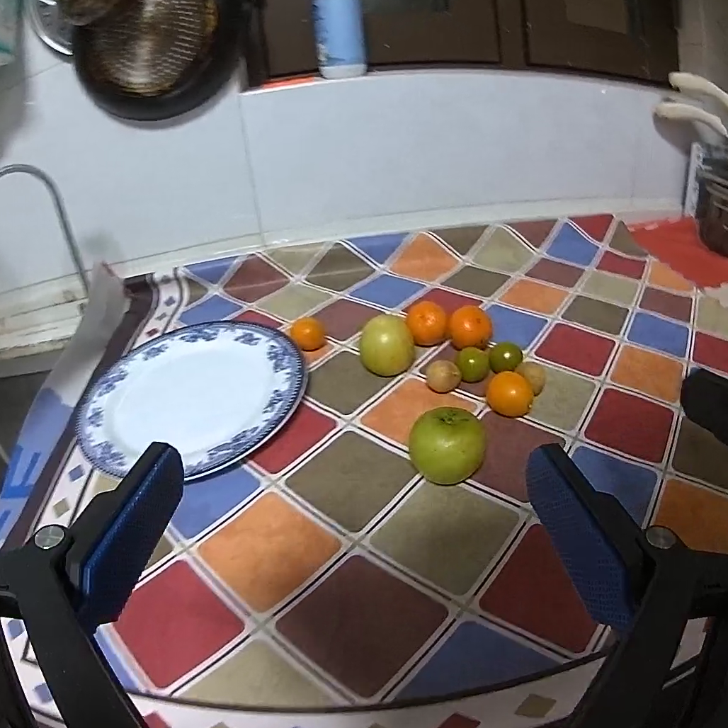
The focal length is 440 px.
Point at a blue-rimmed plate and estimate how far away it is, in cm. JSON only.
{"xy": [191, 396], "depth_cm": 37.1}
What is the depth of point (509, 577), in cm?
20.4
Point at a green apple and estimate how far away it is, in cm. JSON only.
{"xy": [446, 435], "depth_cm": 25.5}
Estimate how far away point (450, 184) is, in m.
0.561
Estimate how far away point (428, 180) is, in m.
0.555
